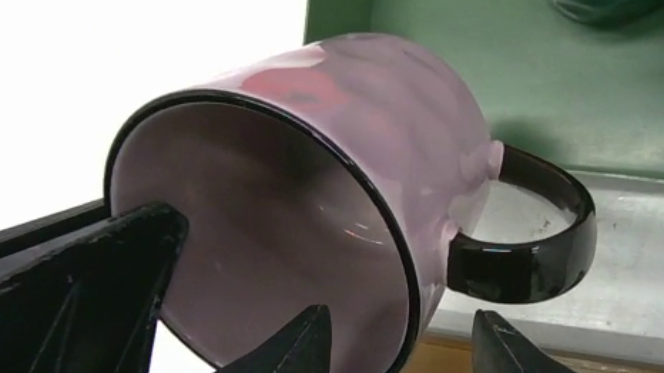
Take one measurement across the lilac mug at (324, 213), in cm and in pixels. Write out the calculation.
True span ~ 10.5 cm
Opposite edges: (165, 297), (487, 129)
Span in pixels = sqrt((487 - 165)**2 + (297 - 129)**2) = 363 px
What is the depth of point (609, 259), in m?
0.281
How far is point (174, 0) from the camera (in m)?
0.373
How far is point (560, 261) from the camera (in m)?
0.121
